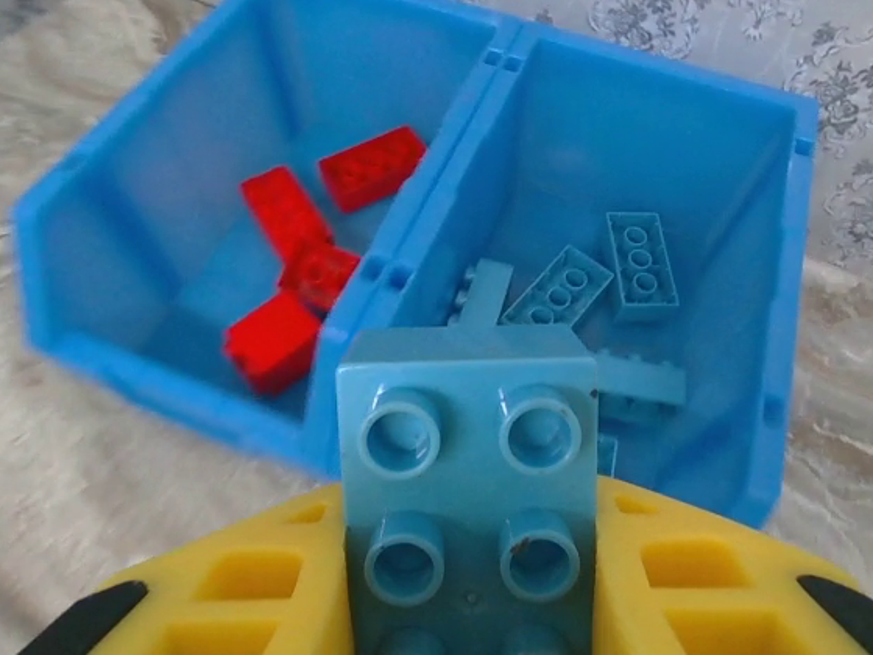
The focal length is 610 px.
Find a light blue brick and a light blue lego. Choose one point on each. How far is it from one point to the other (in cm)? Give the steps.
Light blue brick: pixel (638, 390), depth ≈ 29.1 cm
Light blue lego: pixel (468, 421), depth ≈ 7.3 cm
Difference in the image plane ≈ 9.1 cm
Depth difference = 29.1 - 7.3 = 21.8 cm
Total distance = √(difference in the image plane² + depth difference²) = √(9.1² + 21.8²) = 23.6 cm
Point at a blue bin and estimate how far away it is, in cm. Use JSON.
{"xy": [551, 128], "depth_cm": 35.0}
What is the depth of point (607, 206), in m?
0.380
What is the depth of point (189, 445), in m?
0.306
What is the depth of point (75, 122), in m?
0.421
